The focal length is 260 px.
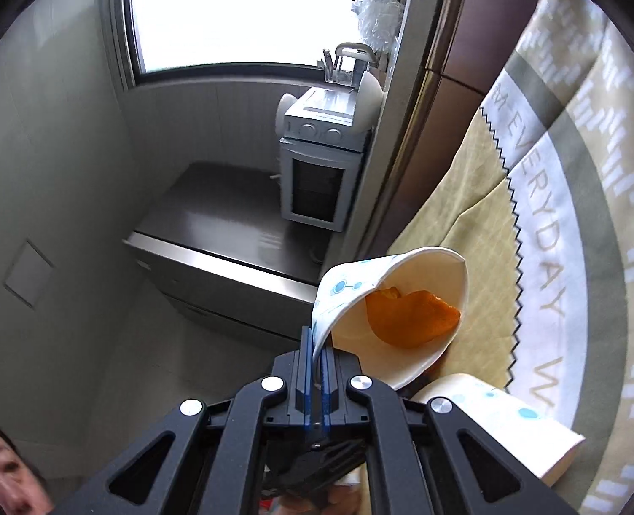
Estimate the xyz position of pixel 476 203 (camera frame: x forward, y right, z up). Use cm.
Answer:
(18.0, 13.0, 4.5)

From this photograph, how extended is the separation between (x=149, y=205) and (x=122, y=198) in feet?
1.018

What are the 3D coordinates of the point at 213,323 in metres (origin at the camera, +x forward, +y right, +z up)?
(1.531, -0.665, -0.422)

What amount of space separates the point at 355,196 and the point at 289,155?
256 mm

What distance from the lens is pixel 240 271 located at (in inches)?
37.50

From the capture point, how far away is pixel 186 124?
44.65 inches

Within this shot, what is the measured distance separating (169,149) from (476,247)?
5.388ft

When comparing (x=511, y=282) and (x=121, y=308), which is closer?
(x=511, y=282)

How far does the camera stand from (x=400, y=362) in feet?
0.505

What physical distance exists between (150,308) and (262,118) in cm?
167.0

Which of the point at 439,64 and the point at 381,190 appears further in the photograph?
the point at 381,190

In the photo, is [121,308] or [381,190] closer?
[381,190]

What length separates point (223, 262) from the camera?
96.5 cm

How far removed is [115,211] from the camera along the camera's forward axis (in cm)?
133.2

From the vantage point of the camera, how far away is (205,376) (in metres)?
1.537

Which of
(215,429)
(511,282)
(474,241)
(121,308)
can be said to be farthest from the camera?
(121,308)

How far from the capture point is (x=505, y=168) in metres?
0.141

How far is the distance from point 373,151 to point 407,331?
1.378 ft

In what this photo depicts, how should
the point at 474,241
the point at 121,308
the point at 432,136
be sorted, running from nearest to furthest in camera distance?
the point at 474,241 → the point at 432,136 → the point at 121,308

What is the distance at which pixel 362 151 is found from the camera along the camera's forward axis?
0.712 metres

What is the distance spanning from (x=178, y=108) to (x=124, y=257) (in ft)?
3.767

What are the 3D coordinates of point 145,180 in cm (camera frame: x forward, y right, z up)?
(153.7, -124.9, 58.5)

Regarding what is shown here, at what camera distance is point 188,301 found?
51.55 inches
